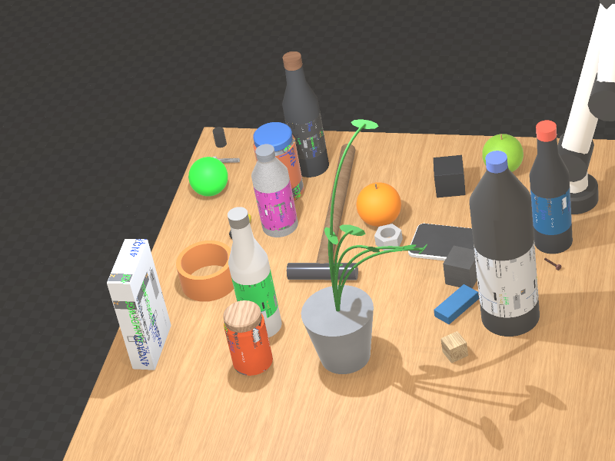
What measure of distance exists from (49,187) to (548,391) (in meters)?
1.981

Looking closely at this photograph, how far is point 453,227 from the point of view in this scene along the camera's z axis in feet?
8.985

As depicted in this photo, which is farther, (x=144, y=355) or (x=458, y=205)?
(x=458, y=205)

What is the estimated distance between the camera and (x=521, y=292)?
2497 millimetres

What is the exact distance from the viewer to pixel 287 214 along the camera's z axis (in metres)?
2.769

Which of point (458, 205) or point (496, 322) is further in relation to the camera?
point (458, 205)

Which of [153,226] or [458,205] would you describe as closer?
[458,205]

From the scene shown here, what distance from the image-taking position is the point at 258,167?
107.11 inches

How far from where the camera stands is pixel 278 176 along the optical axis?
8.928 ft

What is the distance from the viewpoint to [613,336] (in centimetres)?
252.1

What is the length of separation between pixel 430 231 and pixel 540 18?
1780 mm

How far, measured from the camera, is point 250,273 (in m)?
2.532

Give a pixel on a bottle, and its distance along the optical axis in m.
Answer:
(504,250), 2.436 m

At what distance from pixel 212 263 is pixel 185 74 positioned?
1727 millimetres

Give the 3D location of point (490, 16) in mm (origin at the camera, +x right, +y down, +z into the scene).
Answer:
(472, -554, 4422)

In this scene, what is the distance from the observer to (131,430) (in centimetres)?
251.8

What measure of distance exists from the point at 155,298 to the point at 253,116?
1.697 m

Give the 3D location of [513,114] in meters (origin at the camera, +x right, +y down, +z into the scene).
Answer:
(0.496, -0.278, 4.105)
